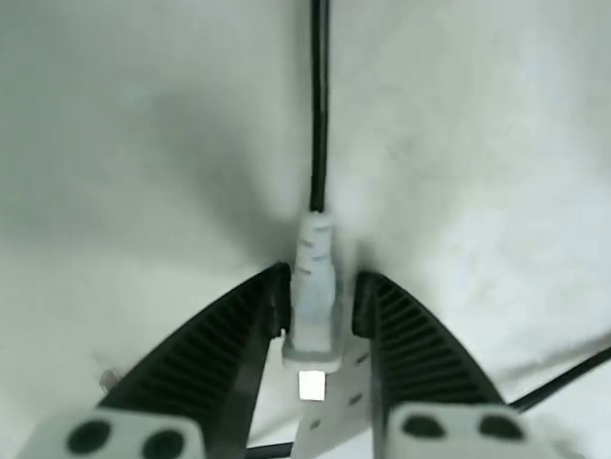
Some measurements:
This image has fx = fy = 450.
Can you measure the surface at (x=86, y=328) to the white plug seen at (x=313, y=247) in mm?
=> Approximately 83 mm
What is the depth value of the white plug seen at (x=313, y=247) in mm?
=> Approximately 115 mm
Which is the far one, the surface at (x=211, y=376) or the surface at (x=302, y=366)?
=> The surface at (x=302, y=366)
the depth at the surface at (x=86, y=328) in mm?
=> Approximately 148 mm
